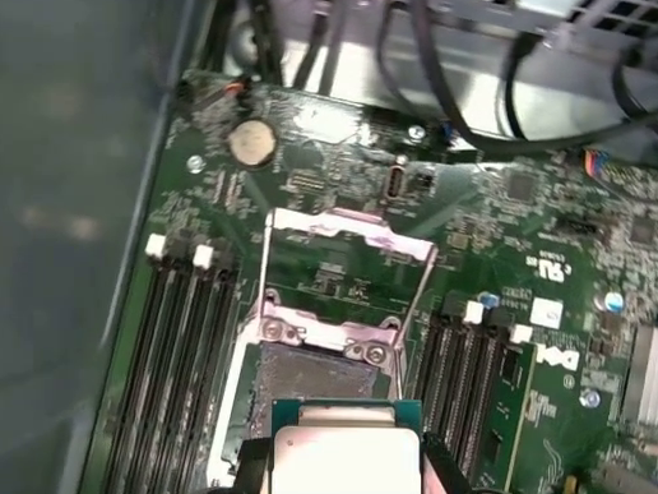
**Question:** Tell me the distance from the viewpoint to the socket located at 313,381. Report lengths in mm. Answer in a sentence.
**Answer:** Seen from the camera, the socket located at 313,381 lies at a depth of 220 mm.

**Question:** Depth estimate for the cpu located at 343,469, please. Report lengths in mm. Answer in a sentence.
**Answer:** The picture puts the cpu located at 343,469 at a depth of 142 mm.

**Question:** What's the distance from my viewpoint to the green motherboard located at 523,195 in mm? Answer in a sentence.
**Answer:** In camera coordinates, the green motherboard located at 523,195 has a depth of 230 mm.

**Question:** Report the depth value at the point at 119,400. Report lengths in mm. Answer in a sentence.
**Answer:** Seen from the camera, the point at 119,400 lies at a depth of 219 mm.

**Question:** depth of the point at 109,338
Report lengths in mm. Answer in a sentence.
**Answer:** The camera sees the point at 109,338 at a depth of 217 mm.

**Question:** When you look at this picture and think about how far things are from the camera, which would you say is nearer, the point at 43,141 or the point at 236,5? Answer in a sentence.
**Answer:** Of the point at 43,141 and the point at 236,5, the shallower in depth is the point at 43,141.

**Question:** Range to the point at 460,363 in mm? Answer in a sentence.
**Answer:** Relative to the camera, the point at 460,363 sits at a depth of 221 mm.

**Question:** How far is the point at 485,52 from me, looking through this camera in mm? Answer in a sentence.
**Answer:** The estimated depth of the point at 485,52 from the camera is 248 mm.

